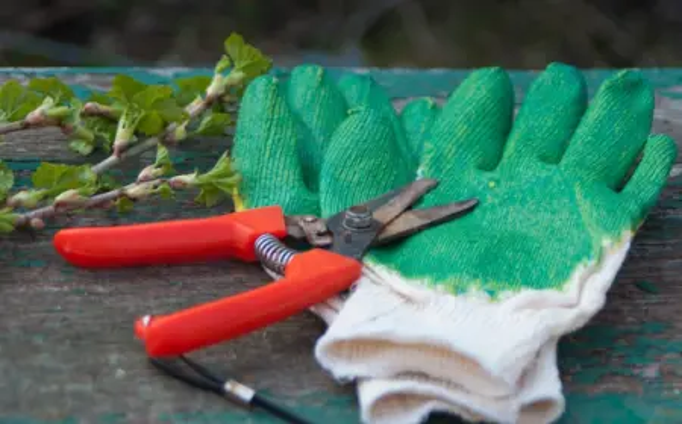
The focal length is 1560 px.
Estimate how far the green rubber coated glove at pixel column 306, row 135 lies from the red handle at pixel column 172, row 240 in the physical scene.
Answer: About 122 millimeters
How far away from the viewer does the metal spring sit?
Answer: About 657 millimeters
Guess how far the pruning shears at pixel column 253, row 246 is from the lens.
Answer: About 672 millimeters
How far off is the white knit cuff at pixel column 458, row 329 from whoever took this picture?
Answer: About 613 millimeters
What's the difference between how far the green rubber coated glove at pixel column 306, row 135 is and how far pixel column 79, row 314 is from the camera?
Answer: About 108 millimeters
I need to know which of pixel column 535, row 124 and pixel column 43, row 315 is farther from the camera.
Answer: Pixel column 535, row 124
What is the distance between the pruning shears at pixel column 253, row 246 and the metal spring at pixel column 273, row 253, measured point to point?
Answer: About 18 millimeters
